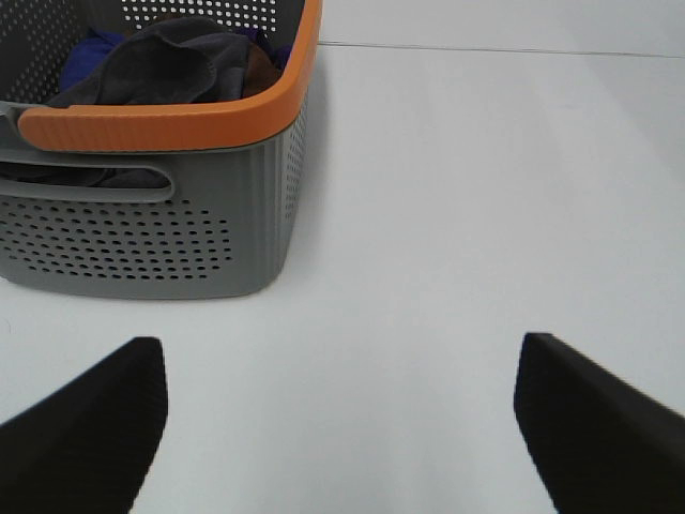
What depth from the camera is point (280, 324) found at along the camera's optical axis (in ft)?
1.366

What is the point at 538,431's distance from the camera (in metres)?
0.110

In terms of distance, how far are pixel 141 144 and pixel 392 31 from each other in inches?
21.43

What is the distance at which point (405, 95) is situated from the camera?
2.096 feet

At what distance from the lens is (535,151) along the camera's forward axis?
0.582 metres

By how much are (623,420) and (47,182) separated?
0.335m

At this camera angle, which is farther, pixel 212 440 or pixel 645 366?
pixel 645 366

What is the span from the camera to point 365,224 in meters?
0.494

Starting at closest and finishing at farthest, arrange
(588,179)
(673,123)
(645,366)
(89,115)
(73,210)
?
1. (89,115)
2. (73,210)
3. (645,366)
4. (588,179)
5. (673,123)

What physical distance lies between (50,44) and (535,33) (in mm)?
620

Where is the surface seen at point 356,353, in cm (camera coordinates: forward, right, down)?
(40.4, 1.3, 9.2)

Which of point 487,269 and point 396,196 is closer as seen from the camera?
point 487,269

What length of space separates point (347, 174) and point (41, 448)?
0.476 metres

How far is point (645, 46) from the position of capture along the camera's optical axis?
29.79 inches

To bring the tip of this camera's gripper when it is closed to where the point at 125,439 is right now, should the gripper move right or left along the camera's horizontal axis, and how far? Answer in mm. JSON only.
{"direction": "left", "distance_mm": 40}

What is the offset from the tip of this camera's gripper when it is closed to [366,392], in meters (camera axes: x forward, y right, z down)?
(0.263, 0.019, 0.083)

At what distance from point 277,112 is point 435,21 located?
55.7cm

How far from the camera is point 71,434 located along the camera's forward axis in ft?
0.264

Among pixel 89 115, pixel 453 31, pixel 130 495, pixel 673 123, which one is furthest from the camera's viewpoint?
pixel 453 31

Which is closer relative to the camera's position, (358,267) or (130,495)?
(130,495)

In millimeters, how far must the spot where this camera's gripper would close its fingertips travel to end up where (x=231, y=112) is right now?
192

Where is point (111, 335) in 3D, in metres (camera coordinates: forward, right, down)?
(0.401, -0.172, 0.077)

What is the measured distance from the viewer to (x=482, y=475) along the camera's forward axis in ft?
1.150

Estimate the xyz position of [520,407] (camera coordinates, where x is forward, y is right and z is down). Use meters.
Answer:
(0.119, 0.040, 0.039)

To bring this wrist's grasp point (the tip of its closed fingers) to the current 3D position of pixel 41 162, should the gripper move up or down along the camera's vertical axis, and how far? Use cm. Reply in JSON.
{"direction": "up", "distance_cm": 7.1}

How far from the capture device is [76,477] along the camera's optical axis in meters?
0.082

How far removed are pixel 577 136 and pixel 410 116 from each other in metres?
0.190
